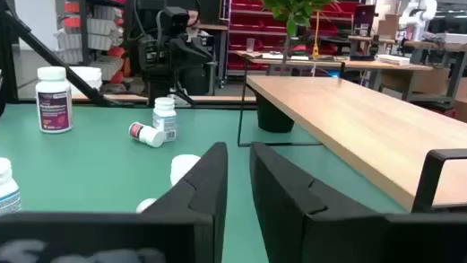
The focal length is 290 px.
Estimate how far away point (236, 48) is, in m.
4.153
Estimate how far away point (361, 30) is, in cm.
356.1
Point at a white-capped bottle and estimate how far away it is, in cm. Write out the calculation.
Position in the image: (53, 87)
Edge pixels: (52, 66), (55, 132)
Span in pixels = √((55 - 52)² + (132 - 66)²) = 66 px
Physical span ≈ 13.0 cm
Depth = focal length · physical span / span in pixels = 290 · 13.0 / 66 = 57.1 cm
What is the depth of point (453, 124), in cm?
33.5
